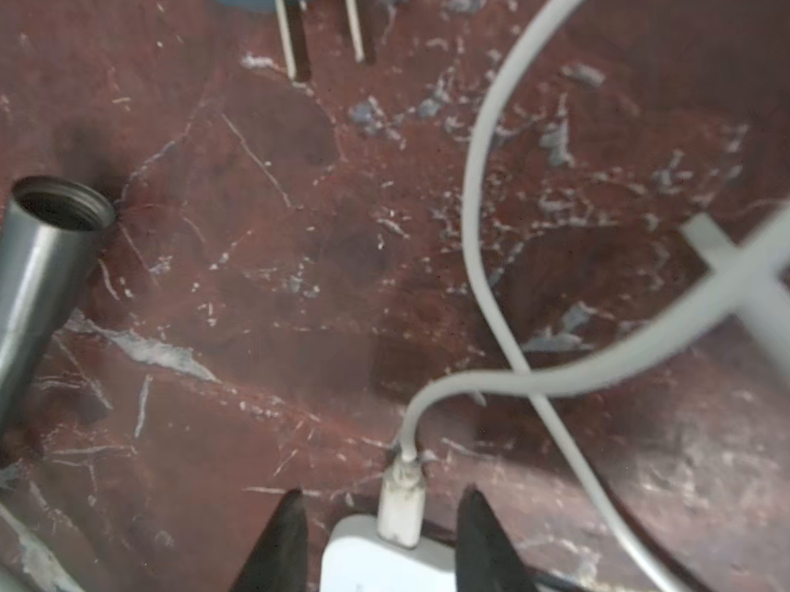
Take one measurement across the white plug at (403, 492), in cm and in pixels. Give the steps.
Real size ≈ 1.9 cm
Edges: (396, 544), (408, 460)
Apparent size = √((408 - 396)² + (544 - 460)²) = 85 px
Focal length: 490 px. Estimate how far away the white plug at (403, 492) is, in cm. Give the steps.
Distance from the camera = focal length · real size / apparent size = 490 · 1.9 / 85 = 11.0 cm
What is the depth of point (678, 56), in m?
0.080
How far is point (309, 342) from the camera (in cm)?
11.8
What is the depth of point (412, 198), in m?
0.101
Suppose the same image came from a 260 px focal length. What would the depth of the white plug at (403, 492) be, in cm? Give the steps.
Distance from the camera = focal length · real size / apparent size = 260 · 1.9 / 85 = 5.8 cm
